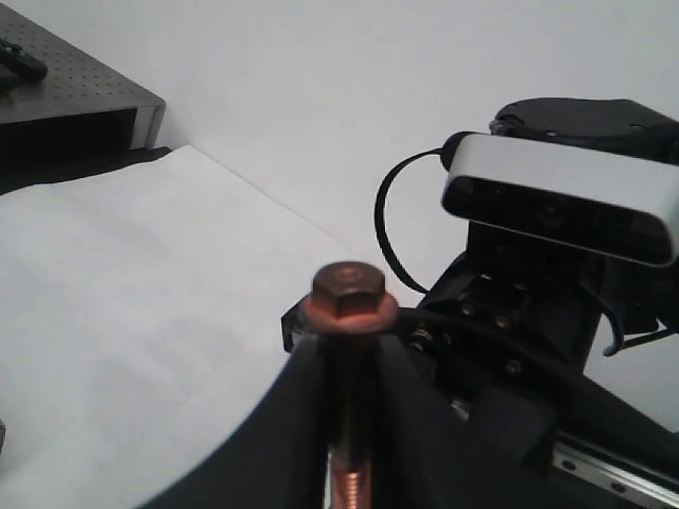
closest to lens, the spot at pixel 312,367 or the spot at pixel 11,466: the spot at pixel 312,367
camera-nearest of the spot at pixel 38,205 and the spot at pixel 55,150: the spot at pixel 38,205
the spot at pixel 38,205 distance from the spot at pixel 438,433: 59.5 cm
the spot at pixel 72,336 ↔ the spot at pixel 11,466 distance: 12.4 cm
